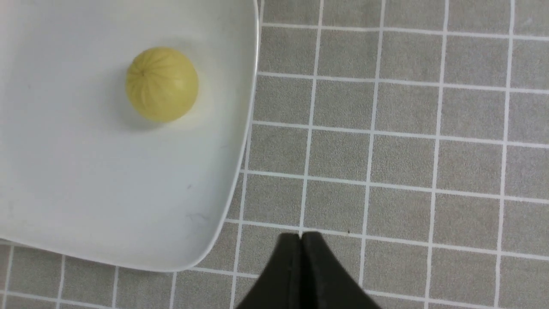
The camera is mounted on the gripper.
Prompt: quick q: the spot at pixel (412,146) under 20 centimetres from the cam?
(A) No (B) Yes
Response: A

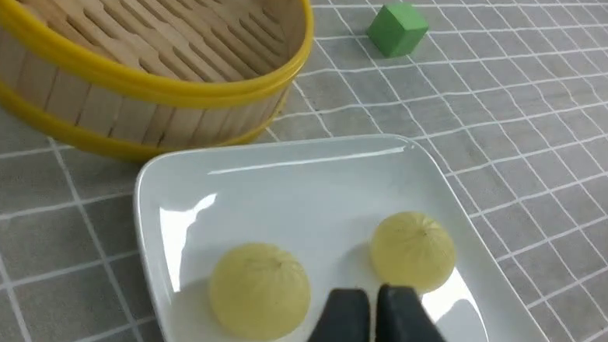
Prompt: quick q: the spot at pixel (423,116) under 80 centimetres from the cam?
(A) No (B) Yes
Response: B

